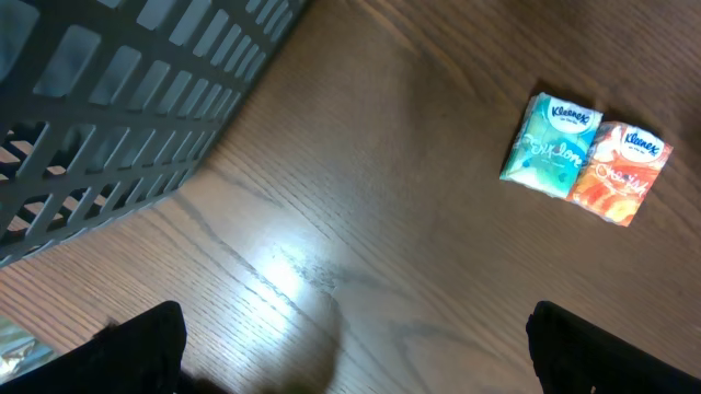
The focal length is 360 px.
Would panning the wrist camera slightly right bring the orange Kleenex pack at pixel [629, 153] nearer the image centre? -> yes
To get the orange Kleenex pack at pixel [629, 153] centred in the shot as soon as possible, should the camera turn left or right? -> right
